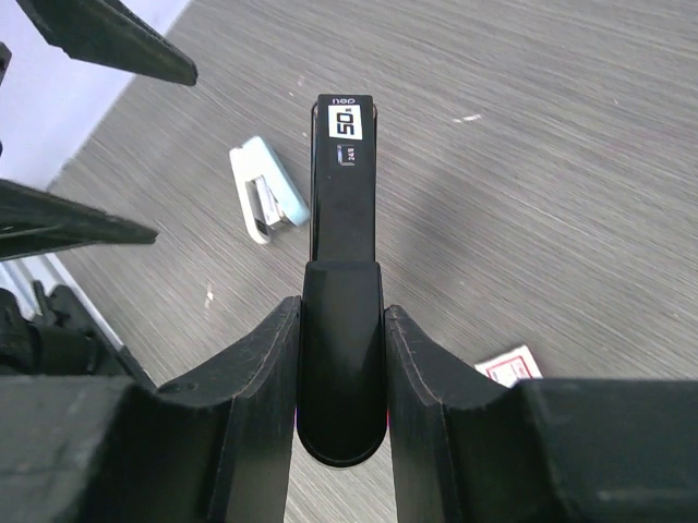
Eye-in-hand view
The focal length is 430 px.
Prompt: need distance the surface at (111,192) to the surface at (658,178)
A rough figure will do.
Response: 0.55 m.

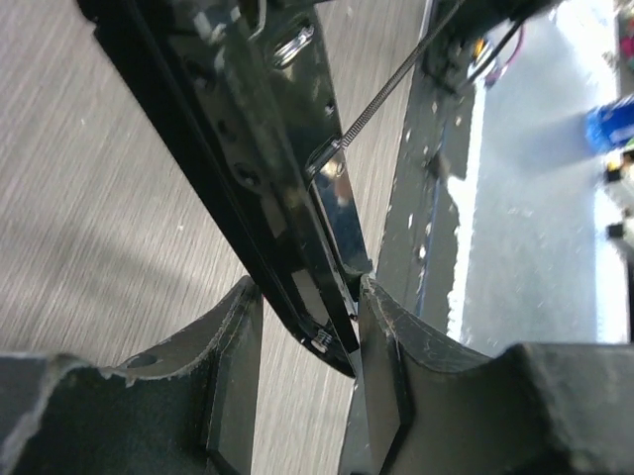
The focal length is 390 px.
Prompt: need distance the surface at (584,403) to the surface at (515,81)
A rough figure will do.
Response: 0.66 m.

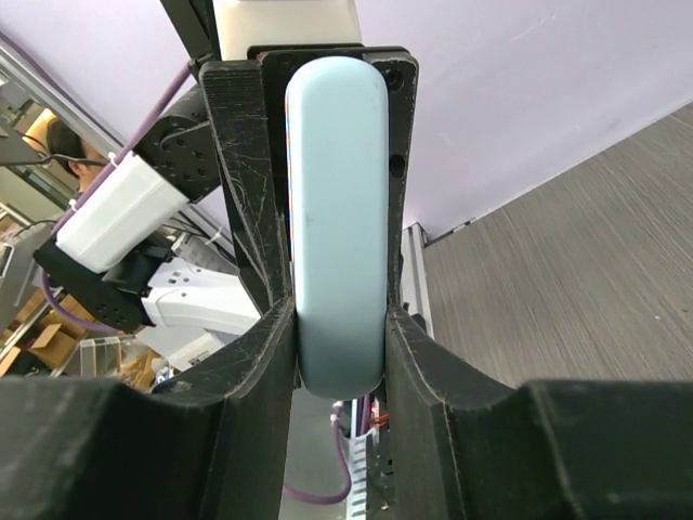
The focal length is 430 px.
Prompt: need distance the surface at (399,55) to the surface at (351,226)
A rough figure will do.
Response: 0.08 m.

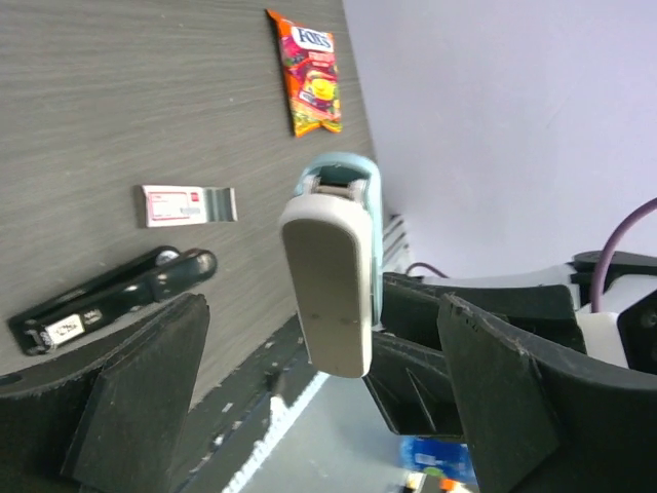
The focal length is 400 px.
Prompt: need distance the surface at (285,189) to the surface at (453,157)
A rough figure will do.
Response: 0.39 m.

